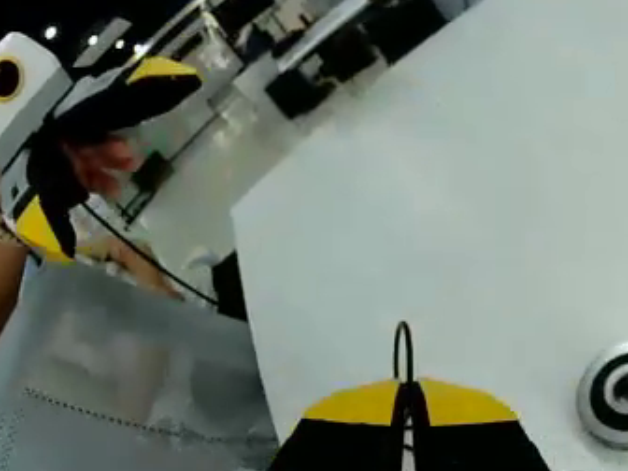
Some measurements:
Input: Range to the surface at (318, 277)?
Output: 31.9 cm
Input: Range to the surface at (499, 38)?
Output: 40.0 cm
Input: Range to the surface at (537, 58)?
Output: 31.2 cm
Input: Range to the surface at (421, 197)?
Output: 29.6 cm
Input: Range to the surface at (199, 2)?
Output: 437.7 cm
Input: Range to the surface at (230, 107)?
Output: 466.4 cm
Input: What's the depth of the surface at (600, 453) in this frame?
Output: 10.5 cm
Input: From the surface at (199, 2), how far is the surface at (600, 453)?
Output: 551.2 cm
